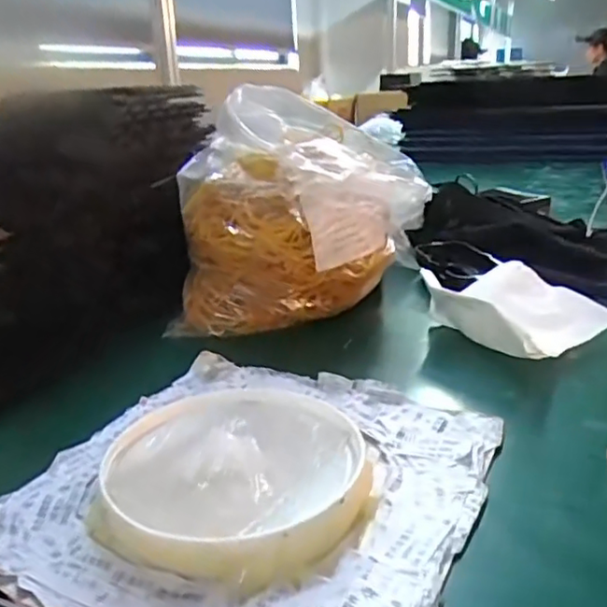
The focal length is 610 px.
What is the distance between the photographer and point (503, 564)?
0.791ft

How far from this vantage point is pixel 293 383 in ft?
1.248

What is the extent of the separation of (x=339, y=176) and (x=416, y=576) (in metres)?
0.269

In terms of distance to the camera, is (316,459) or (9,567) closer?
(9,567)

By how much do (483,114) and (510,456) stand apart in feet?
3.568

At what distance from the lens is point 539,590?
228 mm

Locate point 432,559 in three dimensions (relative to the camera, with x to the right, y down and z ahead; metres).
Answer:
(0.050, 0.100, 0.238)

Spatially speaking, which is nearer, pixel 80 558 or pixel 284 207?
pixel 80 558

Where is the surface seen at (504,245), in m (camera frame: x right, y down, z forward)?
(0.184, -0.053, 0.561)

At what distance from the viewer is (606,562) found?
0.237 metres

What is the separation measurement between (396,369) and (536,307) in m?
0.117

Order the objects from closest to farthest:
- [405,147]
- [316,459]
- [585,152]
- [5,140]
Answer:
[316,459] → [5,140] → [585,152] → [405,147]

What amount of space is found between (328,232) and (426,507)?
0.227 m

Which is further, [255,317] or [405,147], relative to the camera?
[405,147]

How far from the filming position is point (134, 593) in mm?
231

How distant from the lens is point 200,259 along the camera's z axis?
463 millimetres

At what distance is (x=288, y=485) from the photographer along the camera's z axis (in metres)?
0.272

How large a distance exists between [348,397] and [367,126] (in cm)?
149.4

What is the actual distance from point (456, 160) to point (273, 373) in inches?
40.98

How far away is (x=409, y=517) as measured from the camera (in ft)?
0.862

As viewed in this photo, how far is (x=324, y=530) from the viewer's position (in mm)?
243

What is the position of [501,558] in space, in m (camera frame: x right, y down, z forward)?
(0.079, 0.102, 0.244)

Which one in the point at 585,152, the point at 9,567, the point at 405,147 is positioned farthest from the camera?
the point at 405,147
